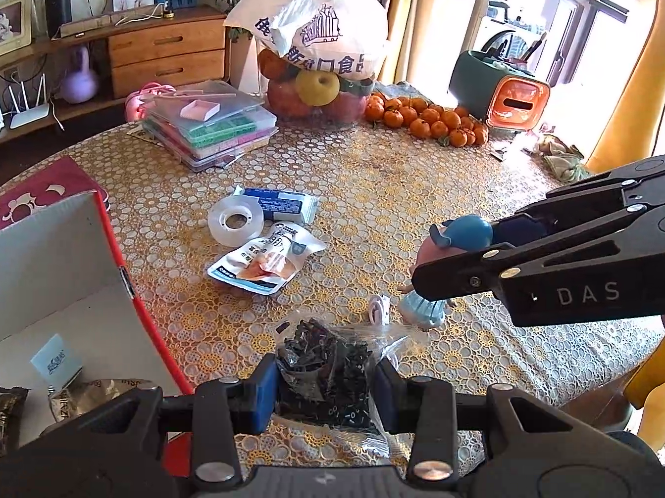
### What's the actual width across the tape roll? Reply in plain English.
Roughly 2.3 inches.

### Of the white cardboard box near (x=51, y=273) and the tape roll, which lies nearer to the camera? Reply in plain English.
The white cardboard box is nearer.

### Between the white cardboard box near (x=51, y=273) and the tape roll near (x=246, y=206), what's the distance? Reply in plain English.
approx 8.4 inches

